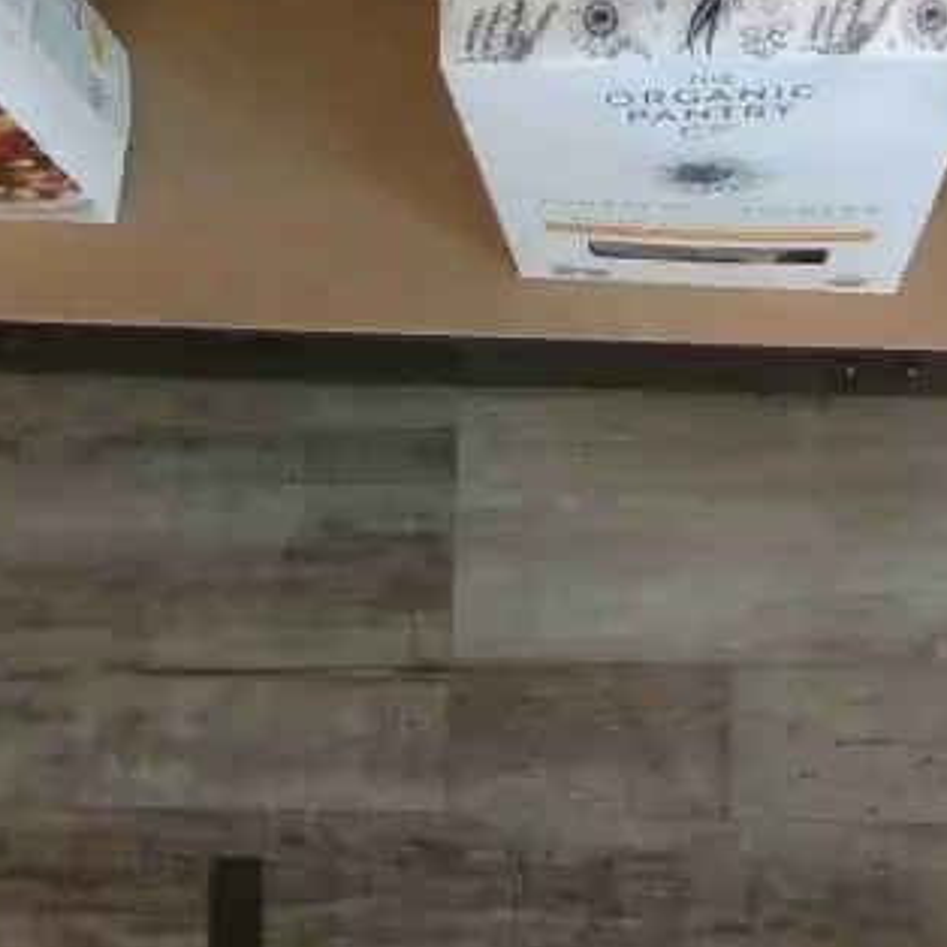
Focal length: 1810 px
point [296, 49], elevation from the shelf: 0 centimetres.
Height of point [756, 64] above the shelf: 18 centimetres.
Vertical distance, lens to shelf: 56 centimetres.
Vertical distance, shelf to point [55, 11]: 7 centimetres.
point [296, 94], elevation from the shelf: 0 centimetres.
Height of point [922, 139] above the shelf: 14 centimetres.
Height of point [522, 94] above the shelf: 17 centimetres.
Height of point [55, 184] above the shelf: 4 centimetres.
